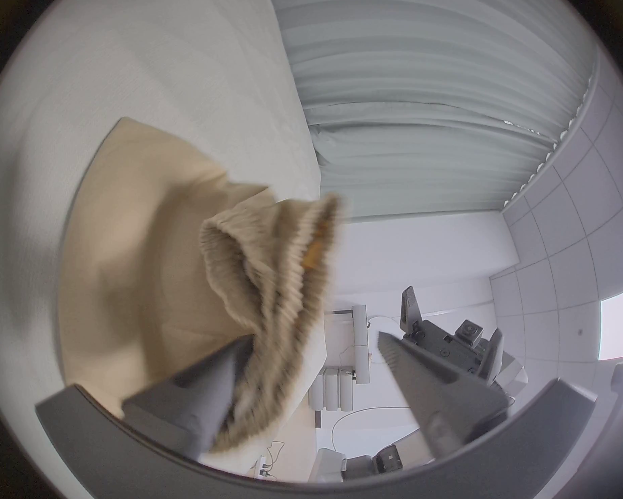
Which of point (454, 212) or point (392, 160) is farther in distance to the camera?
point (454, 212)

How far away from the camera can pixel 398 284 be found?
2.04 m

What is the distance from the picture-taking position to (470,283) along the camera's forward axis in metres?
2.12

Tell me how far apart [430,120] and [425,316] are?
7.841 feet

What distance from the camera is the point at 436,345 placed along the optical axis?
16.7 cm

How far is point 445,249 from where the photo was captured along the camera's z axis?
6.129ft

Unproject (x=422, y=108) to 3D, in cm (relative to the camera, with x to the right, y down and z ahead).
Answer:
(71.6, -90.2, 81.3)

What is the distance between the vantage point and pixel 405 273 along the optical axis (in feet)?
6.53

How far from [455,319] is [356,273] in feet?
5.84

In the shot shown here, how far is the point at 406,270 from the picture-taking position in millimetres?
1988

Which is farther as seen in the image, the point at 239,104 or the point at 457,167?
the point at 457,167

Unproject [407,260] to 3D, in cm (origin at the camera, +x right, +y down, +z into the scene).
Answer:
(117.2, 13.7, 198.0)

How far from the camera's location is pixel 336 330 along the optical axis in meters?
2.37

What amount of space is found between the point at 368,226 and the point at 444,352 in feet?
6.64

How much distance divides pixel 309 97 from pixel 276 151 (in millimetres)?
828

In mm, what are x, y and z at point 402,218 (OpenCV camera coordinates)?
(1120, -378, 1998)

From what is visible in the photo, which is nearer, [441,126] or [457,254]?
[441,126]

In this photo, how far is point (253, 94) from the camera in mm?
297

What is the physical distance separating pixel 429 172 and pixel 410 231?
817mm

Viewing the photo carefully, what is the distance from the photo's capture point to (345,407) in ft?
5.93

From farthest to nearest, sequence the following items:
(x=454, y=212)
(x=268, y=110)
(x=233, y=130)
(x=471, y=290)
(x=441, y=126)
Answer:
(x=471, y=290) > (x=454, y=212) > (x=441, y=126) > (x=268, y=110) > (x=233, y=130)

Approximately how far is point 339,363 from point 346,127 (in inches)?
109.55

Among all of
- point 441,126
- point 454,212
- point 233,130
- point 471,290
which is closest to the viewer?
point 233,130
